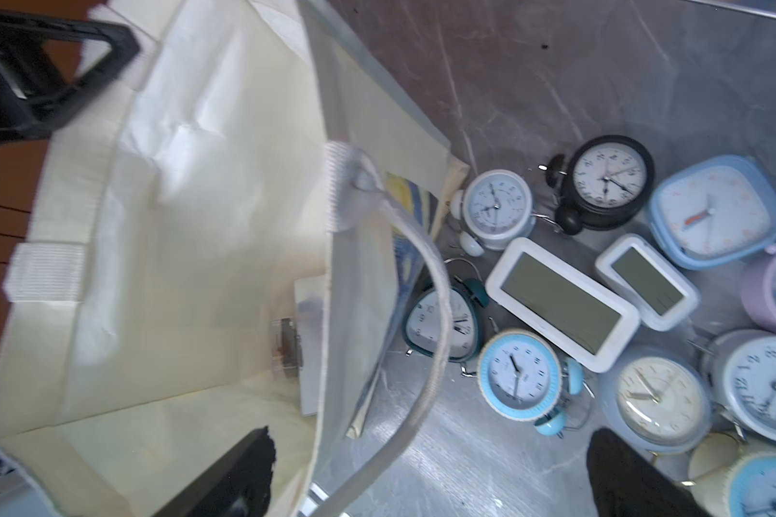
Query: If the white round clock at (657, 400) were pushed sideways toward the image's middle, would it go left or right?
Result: Left
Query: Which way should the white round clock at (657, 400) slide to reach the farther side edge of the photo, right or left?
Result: Left
